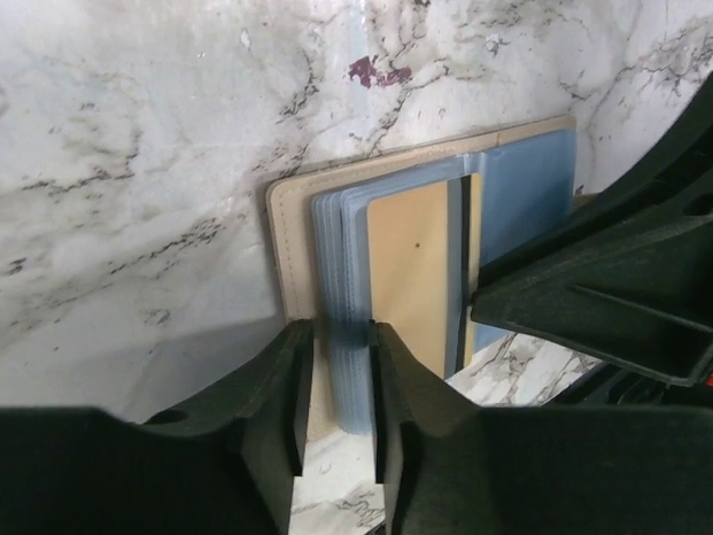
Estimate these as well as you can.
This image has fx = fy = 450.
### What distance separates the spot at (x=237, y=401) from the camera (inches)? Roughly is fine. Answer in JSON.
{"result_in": 3}

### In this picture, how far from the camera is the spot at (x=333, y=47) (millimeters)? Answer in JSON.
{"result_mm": 135}

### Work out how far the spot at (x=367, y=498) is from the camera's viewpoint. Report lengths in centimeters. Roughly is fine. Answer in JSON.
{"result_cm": 21}

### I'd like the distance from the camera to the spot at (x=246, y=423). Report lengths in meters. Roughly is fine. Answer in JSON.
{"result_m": 0.07}

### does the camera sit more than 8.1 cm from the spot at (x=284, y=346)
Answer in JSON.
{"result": true}

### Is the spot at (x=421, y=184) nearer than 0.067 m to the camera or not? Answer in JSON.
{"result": false}

